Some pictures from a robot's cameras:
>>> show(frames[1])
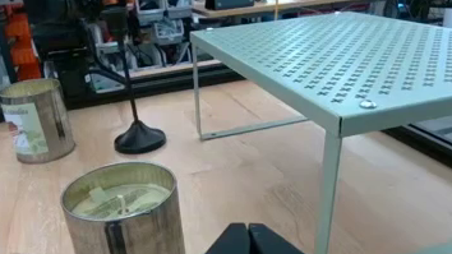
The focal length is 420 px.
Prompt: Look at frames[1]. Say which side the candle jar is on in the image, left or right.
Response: Left.

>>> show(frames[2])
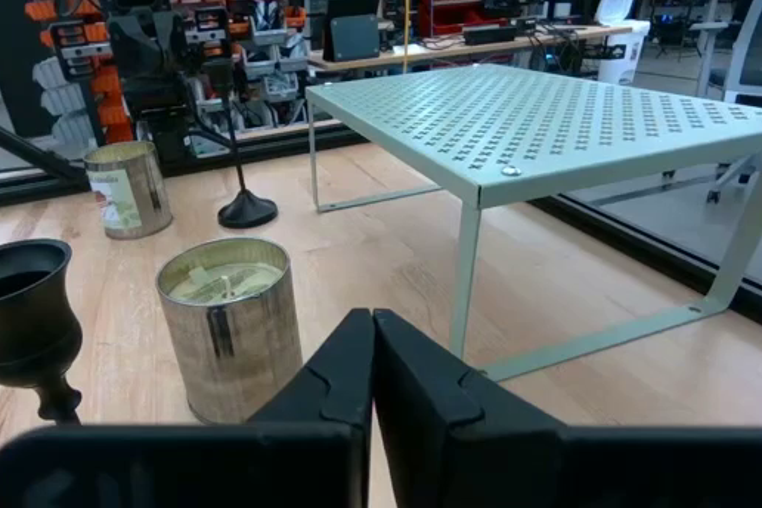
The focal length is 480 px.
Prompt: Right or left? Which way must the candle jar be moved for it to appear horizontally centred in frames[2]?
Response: Right.

